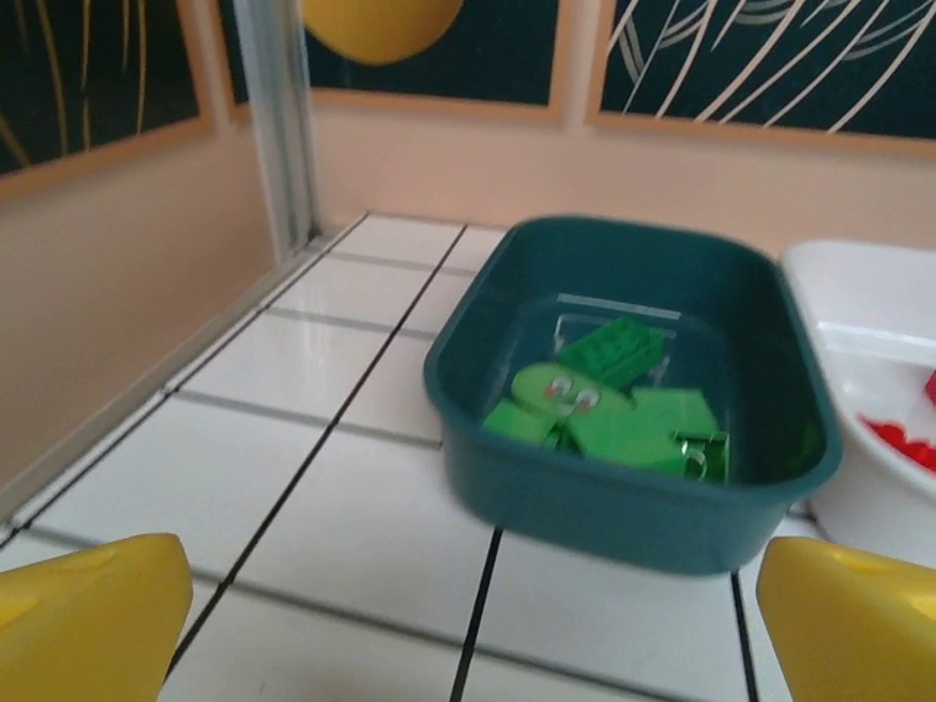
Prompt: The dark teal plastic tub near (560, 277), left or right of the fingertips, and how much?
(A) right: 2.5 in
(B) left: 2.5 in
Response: A

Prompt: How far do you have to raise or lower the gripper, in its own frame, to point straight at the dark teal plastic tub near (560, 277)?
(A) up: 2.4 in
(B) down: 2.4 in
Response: B

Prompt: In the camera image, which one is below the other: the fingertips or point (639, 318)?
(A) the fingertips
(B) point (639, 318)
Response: A

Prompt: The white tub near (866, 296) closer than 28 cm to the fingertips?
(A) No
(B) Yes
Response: A

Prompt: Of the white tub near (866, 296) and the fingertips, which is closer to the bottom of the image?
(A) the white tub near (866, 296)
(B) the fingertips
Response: B

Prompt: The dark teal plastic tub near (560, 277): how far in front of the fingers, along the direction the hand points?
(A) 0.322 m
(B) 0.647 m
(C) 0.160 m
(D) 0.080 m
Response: A

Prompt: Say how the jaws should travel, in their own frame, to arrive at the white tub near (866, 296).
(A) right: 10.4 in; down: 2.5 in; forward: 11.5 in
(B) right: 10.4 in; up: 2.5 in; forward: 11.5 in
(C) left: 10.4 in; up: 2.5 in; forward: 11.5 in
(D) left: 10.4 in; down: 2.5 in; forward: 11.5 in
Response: A

